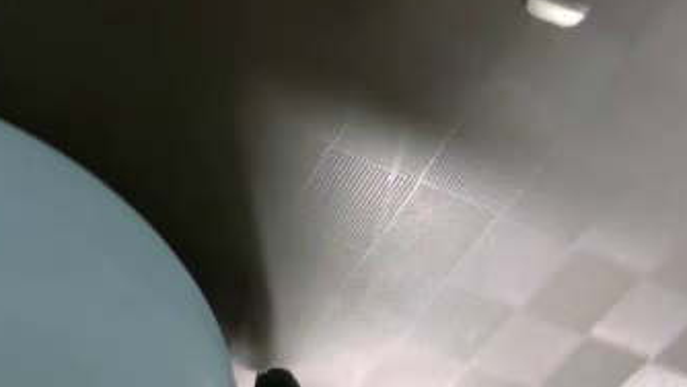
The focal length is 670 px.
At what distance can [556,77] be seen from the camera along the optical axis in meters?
0.08

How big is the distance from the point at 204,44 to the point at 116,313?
0.101 ft

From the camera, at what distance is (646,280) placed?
0.10 meters

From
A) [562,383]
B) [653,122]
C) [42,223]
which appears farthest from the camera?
[562,383]

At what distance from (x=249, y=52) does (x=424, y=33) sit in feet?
0.06

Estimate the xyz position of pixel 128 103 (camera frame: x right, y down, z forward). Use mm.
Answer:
(-25, -10, 75)

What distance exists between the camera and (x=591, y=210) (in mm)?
93

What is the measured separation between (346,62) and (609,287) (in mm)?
52

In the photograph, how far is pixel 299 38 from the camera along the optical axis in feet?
0.24

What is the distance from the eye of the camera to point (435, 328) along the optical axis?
0.331 ft

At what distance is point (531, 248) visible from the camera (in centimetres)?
9.5

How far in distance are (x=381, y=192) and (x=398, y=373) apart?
1.32 inches

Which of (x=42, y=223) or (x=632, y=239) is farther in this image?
(x=632, y=239)

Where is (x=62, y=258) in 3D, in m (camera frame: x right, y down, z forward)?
(-0.028, 0.007, 0.064)

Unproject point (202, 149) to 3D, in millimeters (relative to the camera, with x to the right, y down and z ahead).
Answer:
(-17, -5, 80)

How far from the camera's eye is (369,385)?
0.11 metres

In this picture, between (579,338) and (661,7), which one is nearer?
(661,7)

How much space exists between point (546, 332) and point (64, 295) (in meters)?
0.07

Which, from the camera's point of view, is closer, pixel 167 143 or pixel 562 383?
pixel 167 143

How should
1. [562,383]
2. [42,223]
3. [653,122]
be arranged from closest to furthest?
[42,223]
[653,122]
[562,383]

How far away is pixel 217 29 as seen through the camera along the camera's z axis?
7.2 centimetres

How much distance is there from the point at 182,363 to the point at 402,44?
43 millimetres

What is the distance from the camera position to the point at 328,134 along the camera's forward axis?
3.19 inches
